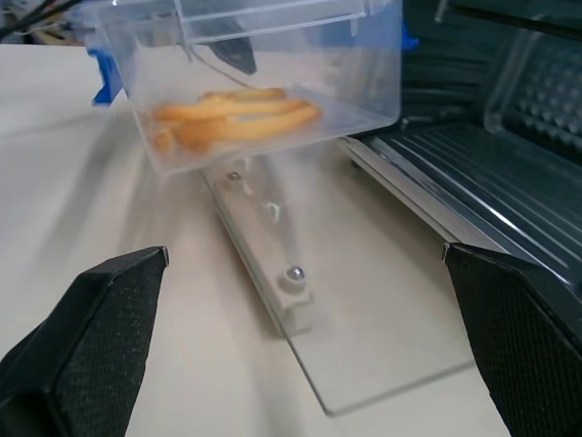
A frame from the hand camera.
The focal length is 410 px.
- Can you tell how far the spot at pixel x=263, y=393 is from the camera?
A) 186 mm
B) 386 mm
C) 90 mm
D) 43 mm
- A
- Can you tell how far the spot at pixel x=524, y=234 is from the camera?
A) 546 mm
B) 2171 mm
C) 274 mm
D) 1088 mm
- C
- Can you tell how far the spot at pixel x=572, y=139 is from the camera?
A) 1733 mm
B) 1053 mm
C) 389 mm
D) 640 mm
- C
- Can you tell how far the spot at pixel x=557, y=395 is from the camera?
A) 502 mm
B) 61 mm
C) 249 mm
D) 124 mm
- B
- Can you tell how far the spot at pixel x=241, y=293 is from the camera?
A) 381 mm
B) 237 mm
- B
- Can you tell how far the spot at pixel x=554, y=220 is from the camera?
A) 2673 mm
B) 1289 mm
C) 300 mm
D) 622 mm
- C
- Is it more than 100 mm from the camera to the spot at pixel x=558, y=348?
A) Yes
B) No
- B
